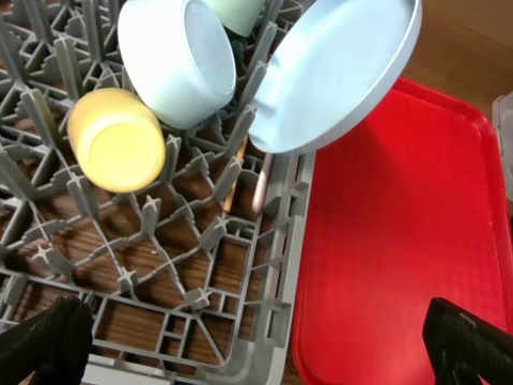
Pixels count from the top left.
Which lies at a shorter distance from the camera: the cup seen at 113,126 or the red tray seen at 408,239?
the cup
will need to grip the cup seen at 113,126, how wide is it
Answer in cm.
about 5.8 cm
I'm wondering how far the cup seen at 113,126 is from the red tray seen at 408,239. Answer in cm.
about 35.1 cm
